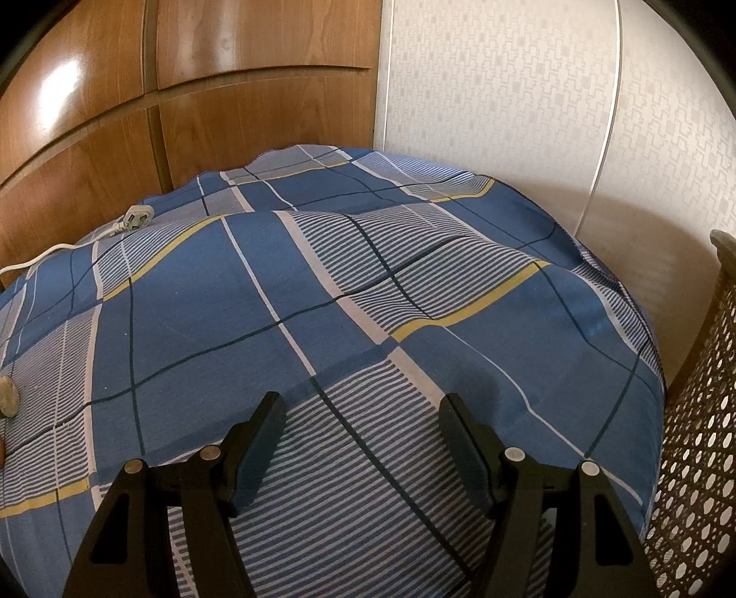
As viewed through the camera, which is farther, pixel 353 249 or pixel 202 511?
pixel 353 249

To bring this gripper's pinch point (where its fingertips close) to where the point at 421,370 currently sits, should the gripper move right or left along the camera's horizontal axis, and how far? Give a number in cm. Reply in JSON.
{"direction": "right", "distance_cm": 2.7}

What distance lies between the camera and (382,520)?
0.275 feet

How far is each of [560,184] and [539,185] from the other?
3.3 cm

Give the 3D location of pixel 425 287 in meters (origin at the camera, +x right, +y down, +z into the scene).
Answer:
(0.039, -0.021, 0.173)

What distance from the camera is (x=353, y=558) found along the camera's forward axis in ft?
0.240

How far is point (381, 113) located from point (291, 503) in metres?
0.589

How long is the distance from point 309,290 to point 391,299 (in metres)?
0.050

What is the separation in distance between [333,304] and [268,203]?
17.1cm

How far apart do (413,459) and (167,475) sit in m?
0.089

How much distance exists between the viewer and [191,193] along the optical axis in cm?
29.7

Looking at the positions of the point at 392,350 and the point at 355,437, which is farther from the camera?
the point at 392,350

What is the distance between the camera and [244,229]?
18.1 cm

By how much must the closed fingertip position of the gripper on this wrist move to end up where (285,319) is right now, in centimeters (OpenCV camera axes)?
(-4.4, -3.8, 2.7)

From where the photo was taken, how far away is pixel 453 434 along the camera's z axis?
0.302ft

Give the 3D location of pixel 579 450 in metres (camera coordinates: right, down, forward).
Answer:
(0.104, 0.062, 0.095)

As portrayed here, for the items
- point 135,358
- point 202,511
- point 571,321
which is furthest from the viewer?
point 571,321

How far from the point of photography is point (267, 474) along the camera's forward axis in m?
0.095

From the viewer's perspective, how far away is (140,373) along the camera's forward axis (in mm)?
122

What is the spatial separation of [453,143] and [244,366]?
43.1 centimetres

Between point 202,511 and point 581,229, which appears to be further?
point 581,229

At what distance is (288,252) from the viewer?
18.0cm

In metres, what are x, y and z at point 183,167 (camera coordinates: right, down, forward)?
(-0.268, -0.232, 0.316)

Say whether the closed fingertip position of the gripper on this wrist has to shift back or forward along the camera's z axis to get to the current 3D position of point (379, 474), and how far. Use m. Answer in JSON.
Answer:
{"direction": "back", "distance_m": 0.032}

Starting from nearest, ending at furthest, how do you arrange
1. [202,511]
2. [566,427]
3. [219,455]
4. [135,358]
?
[202,511], [219,455], [566,427], [135,358]

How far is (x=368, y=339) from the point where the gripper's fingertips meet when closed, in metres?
0.032

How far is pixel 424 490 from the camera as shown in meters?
0.091
